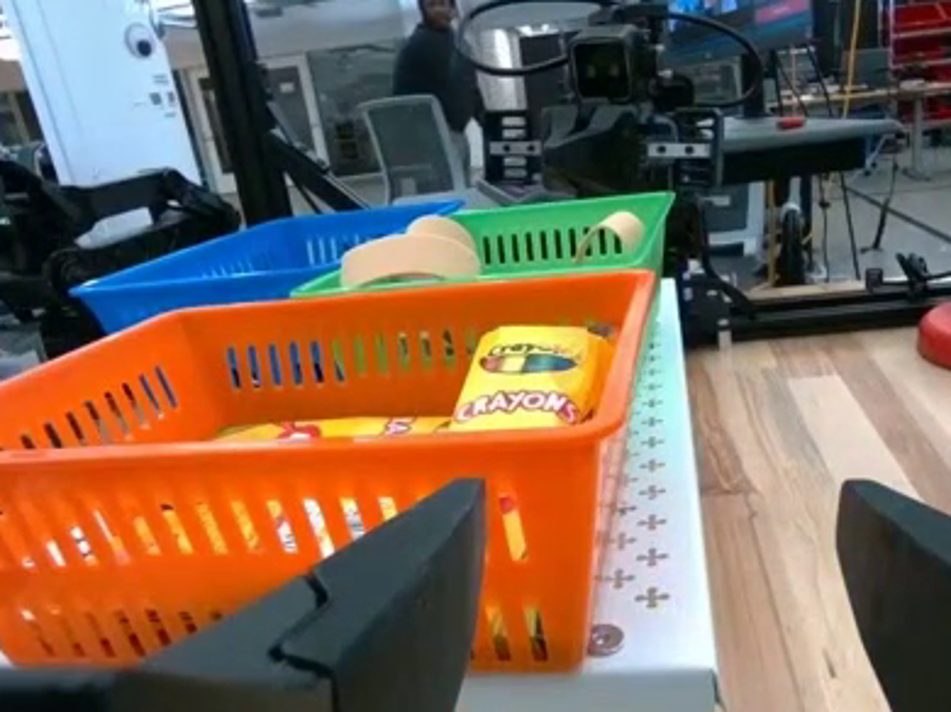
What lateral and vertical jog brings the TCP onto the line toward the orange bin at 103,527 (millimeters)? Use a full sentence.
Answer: For the TCP to aim directly at the orange bin at 103,527, the required in-plane correction is 103mm left and 24mm down.
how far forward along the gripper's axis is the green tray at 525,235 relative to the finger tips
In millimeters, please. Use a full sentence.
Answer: The gripper's remaining advance to be level with the green tray at 525,235 is 265mm.
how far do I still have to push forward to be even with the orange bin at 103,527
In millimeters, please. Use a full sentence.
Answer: In the gripper's forward direction, the gap from the tips to the orange bin at 103,527 measures 35mm.
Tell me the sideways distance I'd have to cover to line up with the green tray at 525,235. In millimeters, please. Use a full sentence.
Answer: The lateral shift required before the jaws line up with the green tray at 525,235 is 40mm left.
